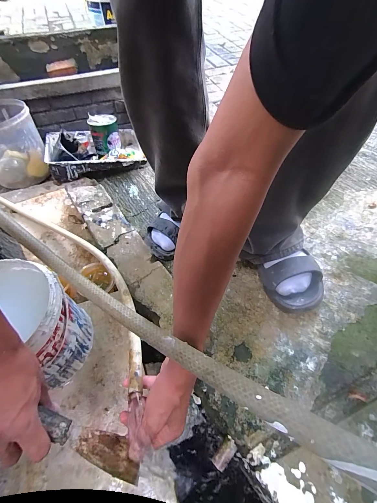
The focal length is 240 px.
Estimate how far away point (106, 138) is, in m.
0.843
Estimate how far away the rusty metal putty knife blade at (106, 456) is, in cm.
29.5
